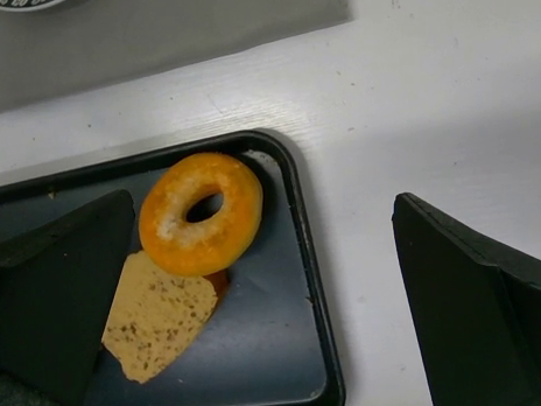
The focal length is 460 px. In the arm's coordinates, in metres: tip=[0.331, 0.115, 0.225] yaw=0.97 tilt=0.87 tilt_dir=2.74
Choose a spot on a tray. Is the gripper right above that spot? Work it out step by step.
Tray: at (261, 365)
Going straight down, the gripper lands at: (336, 161)
Offset right in the image ~ -0.060 m
Offset up in the image ~ -0.167 m
Image right, in the arm's axes = (cos(yaw), sin(yaw)) = (cos(0.97), sin(0.97)) = (0.565, 0.825)
Image up, in the arm's axes = (-sin(yaw), cos(yaw)) = (-0.825, 0.565)
Move = offset right * image right + offset up * image up = -0.060 * (0.565, 0.825) + (-0.167) * (-0.825, 0.565) = (0.104, -0.144) m
Goal = tip + move = (0.331, 0.115) + (0.104, -0.144) = (0.435, -0.029) m
Length of the move = sqrt(0.104**2 + (-0.144)**2) = 0.178 m
Lined up (within 0.02 m)? 0.178 >= 0.02, so no
